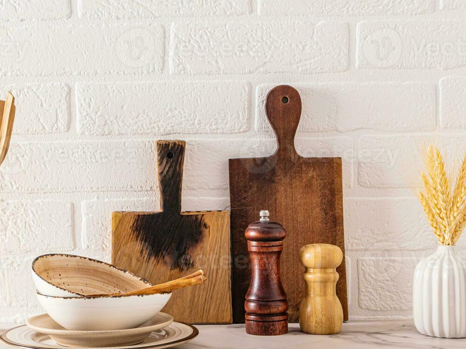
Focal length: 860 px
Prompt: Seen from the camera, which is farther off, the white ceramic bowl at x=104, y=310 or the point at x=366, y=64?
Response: point at x=366, y=64

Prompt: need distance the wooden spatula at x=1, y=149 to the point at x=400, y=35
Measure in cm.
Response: 66

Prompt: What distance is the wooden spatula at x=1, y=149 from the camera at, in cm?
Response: 129

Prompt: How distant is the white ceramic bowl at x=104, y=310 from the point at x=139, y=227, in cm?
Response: 25

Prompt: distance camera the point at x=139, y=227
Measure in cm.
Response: 136

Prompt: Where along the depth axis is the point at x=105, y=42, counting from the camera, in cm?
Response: 141

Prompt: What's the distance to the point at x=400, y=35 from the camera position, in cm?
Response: 140

